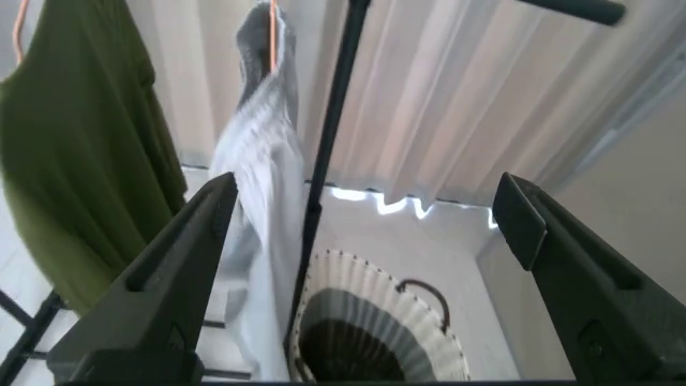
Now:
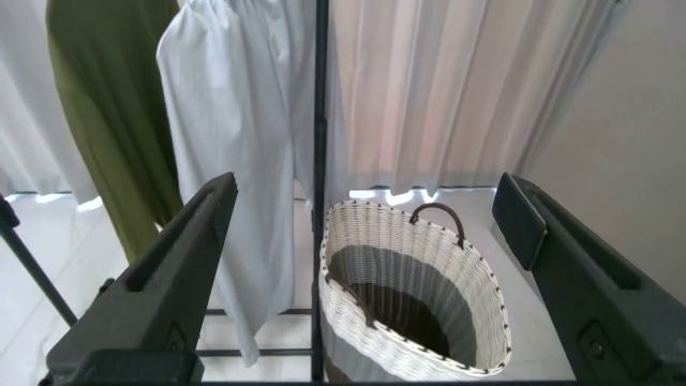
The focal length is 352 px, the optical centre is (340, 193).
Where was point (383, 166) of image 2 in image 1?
[380, 173]
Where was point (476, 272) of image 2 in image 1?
[453, 359]
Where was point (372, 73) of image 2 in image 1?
[388, 81]
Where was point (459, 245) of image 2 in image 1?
[442, 329]
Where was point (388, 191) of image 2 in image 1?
[381, 197]
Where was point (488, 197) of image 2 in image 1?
[482, 219]
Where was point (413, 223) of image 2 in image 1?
[398, 291]
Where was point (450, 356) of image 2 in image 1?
out of view
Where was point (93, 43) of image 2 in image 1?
[18, 119]
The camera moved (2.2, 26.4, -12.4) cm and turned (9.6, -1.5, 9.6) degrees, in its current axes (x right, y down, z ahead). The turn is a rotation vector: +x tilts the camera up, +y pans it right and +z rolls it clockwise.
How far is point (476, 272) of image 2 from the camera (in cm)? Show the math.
Match in image 1: (453, 359)
Lens distortion: small
Without the rotation = (453, 359) rotated by (-9.6, 1.5, -9.6) degrees = (509, 415)
Shift in y = 415 - 272 = 143 px
Pixels from centre = 415 - 193 = 222 px
Depth = (focal length * move down - pixels from centre * move ahead) / shift = (352 * 26.4 - 222 * (-12.4)) / 143 = (9292.8 - (-2752.8)) / 143 = 12045.6 / 143 = 84.2 cm
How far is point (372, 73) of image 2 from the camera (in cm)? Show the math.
Match in image 1: (388, 81)
Lens distortion: small
Without the rotation = (388, 81) rotated by (-9.6, 1.5, -9.6) degrees = (381, 136)
Shift in y = 136 - 73 = 63 px
Pixels from centre = 136 - 193 = -57 px
Depth = (focal length * move down - pixels from centre * move ahead) / shift = (352 * 26.4 - (-57) * (-12.4)) / 63 = (9292.8 - 706.8) / 63 = 8586 / 63 = 136.3 cm
